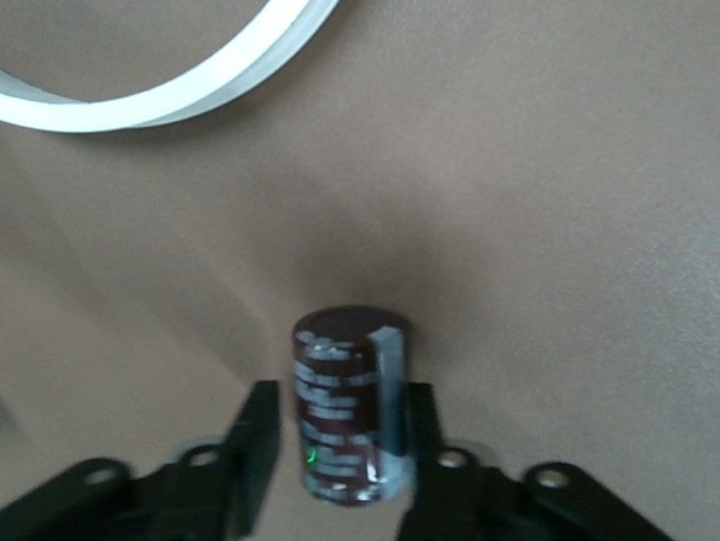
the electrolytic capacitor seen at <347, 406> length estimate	52 millimetres.
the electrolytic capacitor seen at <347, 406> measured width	29 millimetres.
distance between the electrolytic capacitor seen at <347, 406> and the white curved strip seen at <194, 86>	88 millimetres.
